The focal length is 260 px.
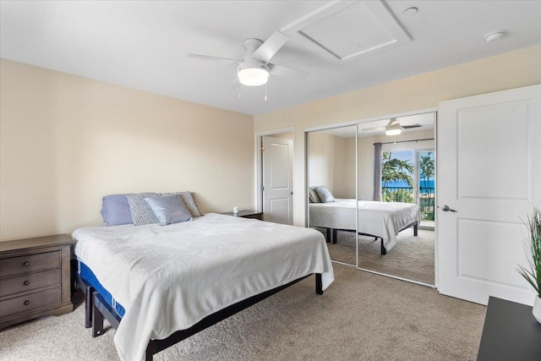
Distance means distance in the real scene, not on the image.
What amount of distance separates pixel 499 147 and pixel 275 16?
2379 millimetres

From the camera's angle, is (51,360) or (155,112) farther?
(155,112)

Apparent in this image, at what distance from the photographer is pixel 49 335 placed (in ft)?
6.84

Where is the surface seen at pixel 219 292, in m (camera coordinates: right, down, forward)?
(-0.34, 0.75, 1.70)

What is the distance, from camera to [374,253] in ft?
11.9

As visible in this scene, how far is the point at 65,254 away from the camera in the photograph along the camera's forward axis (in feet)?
8.01

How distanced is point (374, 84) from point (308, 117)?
1.14m

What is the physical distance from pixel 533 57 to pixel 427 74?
858 millimetres

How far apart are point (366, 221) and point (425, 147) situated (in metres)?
1.24

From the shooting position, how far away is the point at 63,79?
289 cm

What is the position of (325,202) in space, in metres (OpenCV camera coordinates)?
(0.88, 0.35, 4.07)

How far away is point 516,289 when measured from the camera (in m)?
2.36

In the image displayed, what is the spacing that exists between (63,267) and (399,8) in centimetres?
358

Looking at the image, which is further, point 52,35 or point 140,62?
point 140,62

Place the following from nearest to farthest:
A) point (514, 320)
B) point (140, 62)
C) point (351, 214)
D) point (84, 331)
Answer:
point (514, 320)
point (84, 331)
point (140, 62)
point (351, 214)

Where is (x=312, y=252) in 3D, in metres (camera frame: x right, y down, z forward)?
(0.41, 0.70, 2.49)

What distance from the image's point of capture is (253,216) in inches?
170

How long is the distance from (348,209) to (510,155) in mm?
1897

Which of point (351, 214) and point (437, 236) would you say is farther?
point (351, 214)

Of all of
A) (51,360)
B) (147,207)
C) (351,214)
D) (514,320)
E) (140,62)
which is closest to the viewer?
(514,320)

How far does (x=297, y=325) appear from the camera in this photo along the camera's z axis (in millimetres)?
2178

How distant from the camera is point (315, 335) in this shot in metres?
2.04

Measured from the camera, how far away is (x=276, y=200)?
500cm
